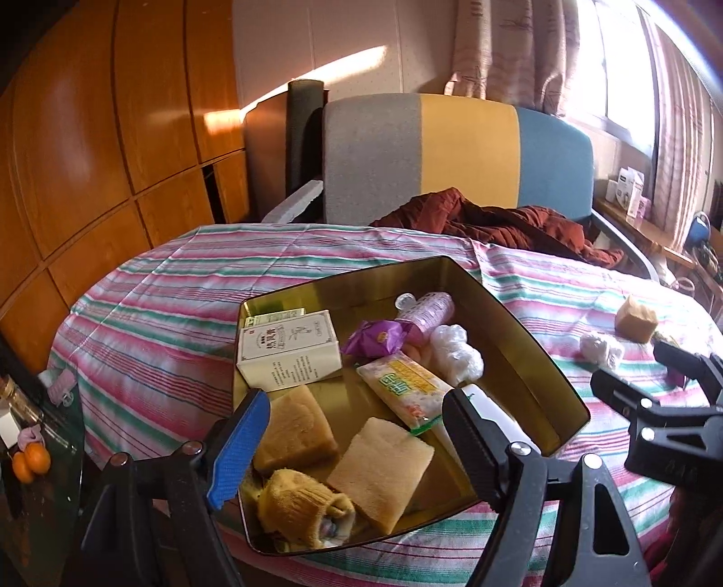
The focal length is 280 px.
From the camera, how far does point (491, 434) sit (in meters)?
0.08

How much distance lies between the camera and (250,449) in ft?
0.29

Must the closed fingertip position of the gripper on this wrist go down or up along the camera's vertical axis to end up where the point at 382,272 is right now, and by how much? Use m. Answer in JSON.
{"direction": "up", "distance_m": 0.090}

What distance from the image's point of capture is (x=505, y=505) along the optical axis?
0.05m

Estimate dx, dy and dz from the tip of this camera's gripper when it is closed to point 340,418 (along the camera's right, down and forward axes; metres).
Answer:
(-0.014, 0.061, 0.116)

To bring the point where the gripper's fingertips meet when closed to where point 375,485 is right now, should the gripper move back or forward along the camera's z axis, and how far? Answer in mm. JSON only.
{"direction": "forward", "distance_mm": 27}

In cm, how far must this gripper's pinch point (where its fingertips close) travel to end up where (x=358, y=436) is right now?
7.9

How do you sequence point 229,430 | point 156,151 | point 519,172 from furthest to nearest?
point 519,172
point 156,151
point 229,430

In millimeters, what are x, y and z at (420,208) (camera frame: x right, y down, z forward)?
(157, -259, 624)

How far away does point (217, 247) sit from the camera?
566 millimetres

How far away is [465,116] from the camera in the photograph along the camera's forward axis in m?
0.77

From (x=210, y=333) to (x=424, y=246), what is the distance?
0.38 meters

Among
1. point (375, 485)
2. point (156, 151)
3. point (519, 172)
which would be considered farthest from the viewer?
point (519, 172)

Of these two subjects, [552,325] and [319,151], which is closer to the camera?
[552,325]

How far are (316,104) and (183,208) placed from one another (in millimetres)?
700

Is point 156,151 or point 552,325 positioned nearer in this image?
point 552,325

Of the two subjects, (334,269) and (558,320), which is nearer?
(558,320)

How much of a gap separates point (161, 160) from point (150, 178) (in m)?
0.08

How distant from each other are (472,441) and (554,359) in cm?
27.6

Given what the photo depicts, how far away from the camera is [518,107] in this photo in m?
0.71

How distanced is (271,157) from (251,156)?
0.493ft

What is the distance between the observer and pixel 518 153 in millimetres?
768

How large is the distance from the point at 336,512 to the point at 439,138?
1072 millimetres

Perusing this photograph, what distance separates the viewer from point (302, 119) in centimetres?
94.7

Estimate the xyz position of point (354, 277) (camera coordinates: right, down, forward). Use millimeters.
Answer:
(-1, -48, 342)

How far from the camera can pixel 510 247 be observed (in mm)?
562

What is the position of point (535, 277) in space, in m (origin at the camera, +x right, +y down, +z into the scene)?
(0.312, -0.066, 0.405)
